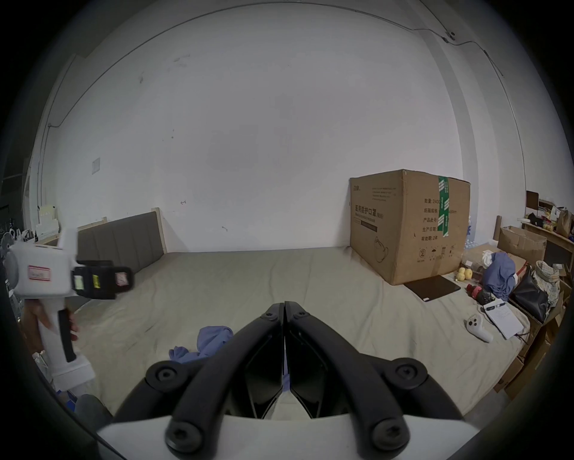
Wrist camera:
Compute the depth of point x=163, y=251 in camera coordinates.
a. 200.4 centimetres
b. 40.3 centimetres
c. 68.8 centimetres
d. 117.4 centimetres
d
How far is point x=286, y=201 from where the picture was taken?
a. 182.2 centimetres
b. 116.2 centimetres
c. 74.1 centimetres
b
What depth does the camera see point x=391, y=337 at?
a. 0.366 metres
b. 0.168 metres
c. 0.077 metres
a
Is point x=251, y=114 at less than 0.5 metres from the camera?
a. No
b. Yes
a
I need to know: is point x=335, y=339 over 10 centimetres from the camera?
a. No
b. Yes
a
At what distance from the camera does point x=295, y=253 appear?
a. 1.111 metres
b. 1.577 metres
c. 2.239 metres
a
